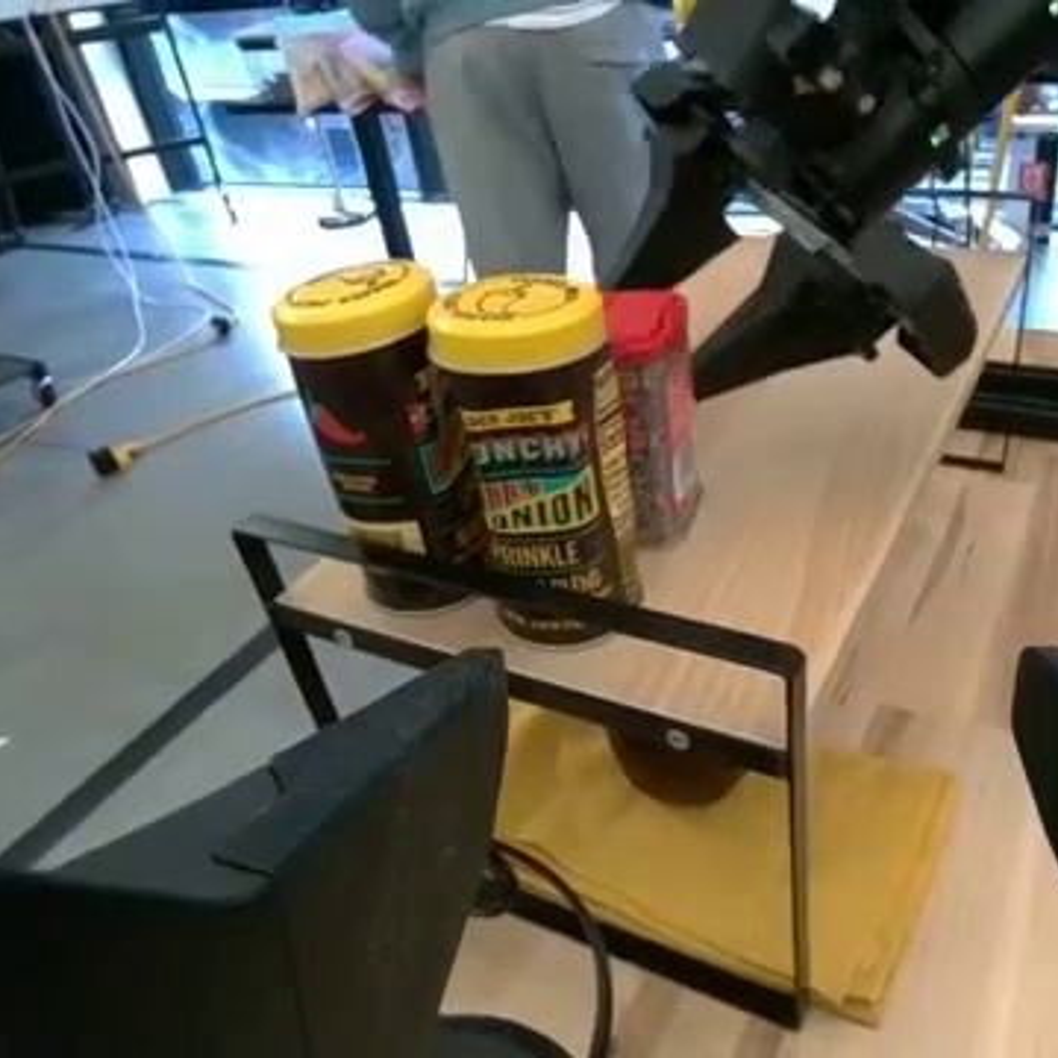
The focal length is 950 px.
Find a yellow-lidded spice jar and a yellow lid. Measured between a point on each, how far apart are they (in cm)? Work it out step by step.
Yellow-lidded spice jar: at (515, 327), depth ≈ 24.8 cm
Yellow lid: at (351, 310), depth ≈ 26.7 cm
Difference in the image plane ≈ 5.0 cm
Depth difference = 26.7 − 24.8 = 1.9 cm
Distance = √(difference in the image plane² + depth difference²) = √(5.0² + 1.9²) = 5.3 cm
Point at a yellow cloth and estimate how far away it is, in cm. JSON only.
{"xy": [671, 868], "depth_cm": 39.9}
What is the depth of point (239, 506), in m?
2.18
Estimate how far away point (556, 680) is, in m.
0.29
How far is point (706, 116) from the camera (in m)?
0.38
